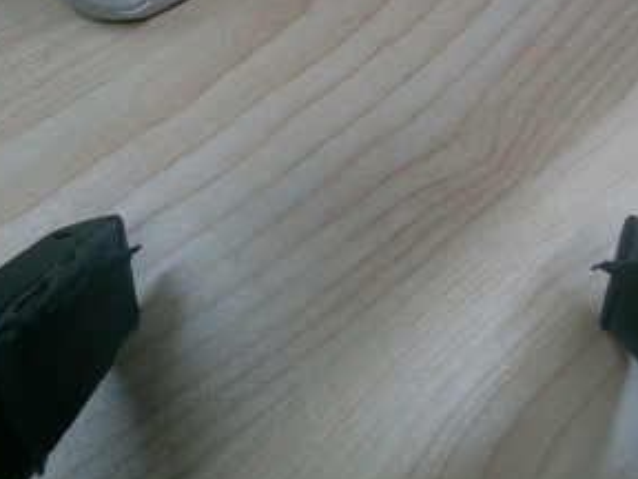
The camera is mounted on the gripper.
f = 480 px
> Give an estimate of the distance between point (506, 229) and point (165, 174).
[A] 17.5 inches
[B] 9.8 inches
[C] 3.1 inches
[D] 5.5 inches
C
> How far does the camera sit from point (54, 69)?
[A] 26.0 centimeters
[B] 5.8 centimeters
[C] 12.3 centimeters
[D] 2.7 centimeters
C
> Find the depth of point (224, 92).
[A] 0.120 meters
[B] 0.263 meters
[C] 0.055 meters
A
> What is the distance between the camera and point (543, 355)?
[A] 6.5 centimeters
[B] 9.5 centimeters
B
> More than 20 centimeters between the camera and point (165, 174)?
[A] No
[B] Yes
A
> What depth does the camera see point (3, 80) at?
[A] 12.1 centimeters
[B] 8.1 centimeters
A
